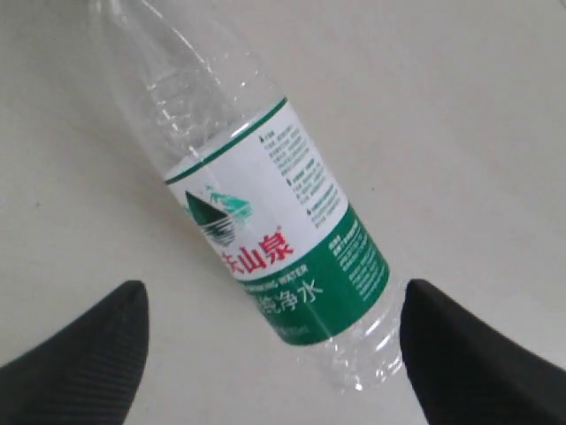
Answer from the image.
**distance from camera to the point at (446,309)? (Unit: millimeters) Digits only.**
99

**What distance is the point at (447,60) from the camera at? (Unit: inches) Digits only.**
9.8

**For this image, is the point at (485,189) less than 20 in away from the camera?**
Yes

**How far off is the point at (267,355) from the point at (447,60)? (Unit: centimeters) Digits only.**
19.2

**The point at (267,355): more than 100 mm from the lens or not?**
Yes

